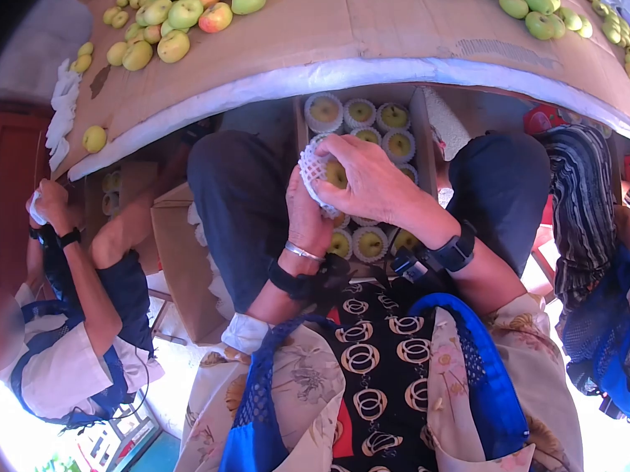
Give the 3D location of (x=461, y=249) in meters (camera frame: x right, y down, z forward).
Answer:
(0.147, 0.013, 0.225)

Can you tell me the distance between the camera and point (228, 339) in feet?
0.967

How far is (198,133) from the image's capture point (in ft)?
2.405

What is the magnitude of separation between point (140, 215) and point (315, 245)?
0.526m

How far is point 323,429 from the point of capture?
149mm

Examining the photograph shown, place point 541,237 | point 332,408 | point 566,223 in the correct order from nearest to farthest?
point 332,408
point 566,223
point 541,237

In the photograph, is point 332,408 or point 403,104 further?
point 403,104

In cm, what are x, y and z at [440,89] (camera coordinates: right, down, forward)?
(39.4, -48.8, 65.5)

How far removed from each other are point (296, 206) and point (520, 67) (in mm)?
425

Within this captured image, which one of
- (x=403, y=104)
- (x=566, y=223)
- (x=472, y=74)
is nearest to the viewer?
(x=472, y=74)

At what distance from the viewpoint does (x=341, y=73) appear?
1.024 feet

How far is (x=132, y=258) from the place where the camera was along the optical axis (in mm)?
535

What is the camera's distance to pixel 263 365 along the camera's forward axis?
0.198 meters

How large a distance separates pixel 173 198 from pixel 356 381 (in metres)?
0.633

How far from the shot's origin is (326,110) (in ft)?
1.623

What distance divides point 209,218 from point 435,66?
1.248 feet

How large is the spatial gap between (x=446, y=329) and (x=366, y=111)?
0.492 meters

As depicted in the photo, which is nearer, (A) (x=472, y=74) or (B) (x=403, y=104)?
(A) (x=472, y=74)

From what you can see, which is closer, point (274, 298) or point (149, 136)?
point (274, 298)

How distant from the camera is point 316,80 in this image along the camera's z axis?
322 millimetres

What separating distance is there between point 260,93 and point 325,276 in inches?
11.37

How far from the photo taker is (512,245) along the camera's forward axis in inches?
9.62

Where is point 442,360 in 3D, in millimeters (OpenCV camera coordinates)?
(111, 110, 185)
